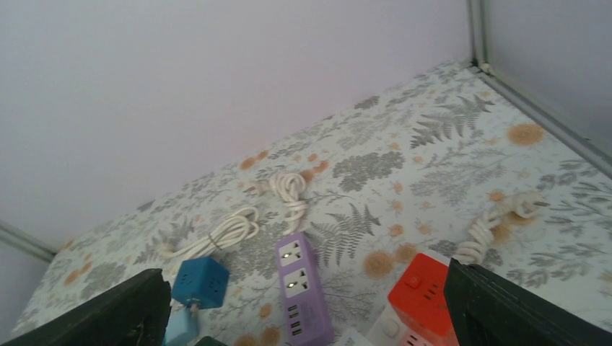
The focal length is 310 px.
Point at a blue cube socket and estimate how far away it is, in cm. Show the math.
Location: (203, 277)
Edge pixels: (177, 276), (226, 288)
Span in pixels = sqrt((226 - 177)**2 + (288 - 276)**2) = 50 px
True span ~ 7.8 cm
Distance = focal length * true span / span in pixels = 310 * 7.8 / 50 = 48.4 cm
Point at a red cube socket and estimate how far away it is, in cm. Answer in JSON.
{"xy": [417, 300], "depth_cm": 27.9}
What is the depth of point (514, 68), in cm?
55.6
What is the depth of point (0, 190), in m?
0.71
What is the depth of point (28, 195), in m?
0.73
